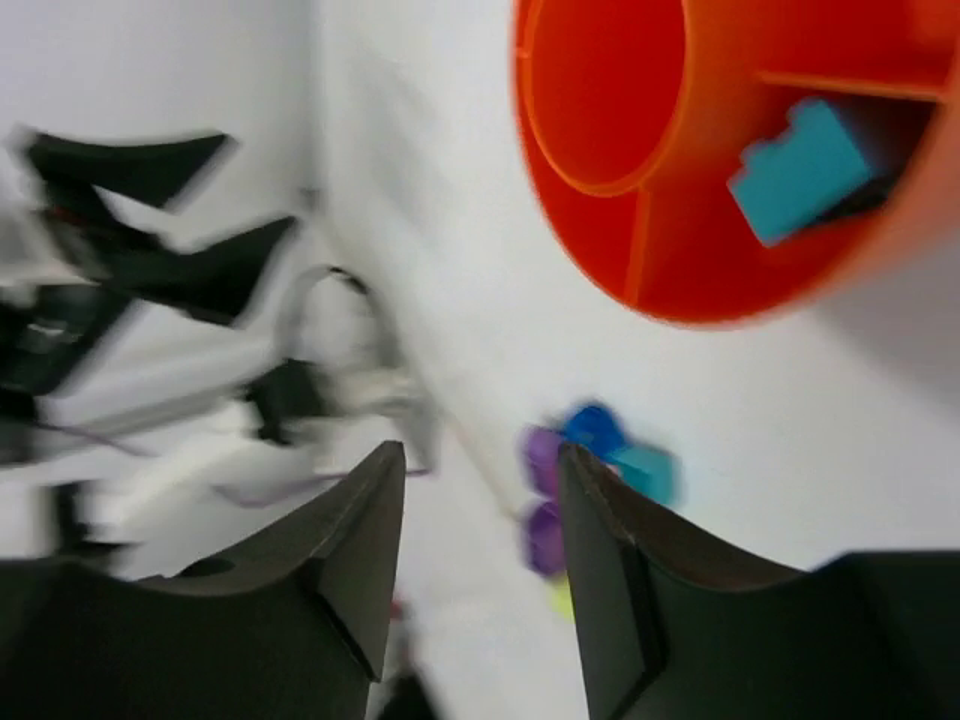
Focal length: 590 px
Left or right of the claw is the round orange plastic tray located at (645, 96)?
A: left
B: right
B: right

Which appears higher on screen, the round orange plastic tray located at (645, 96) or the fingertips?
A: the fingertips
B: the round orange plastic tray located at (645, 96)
B: the round orange plastic tray located at (645, 96)

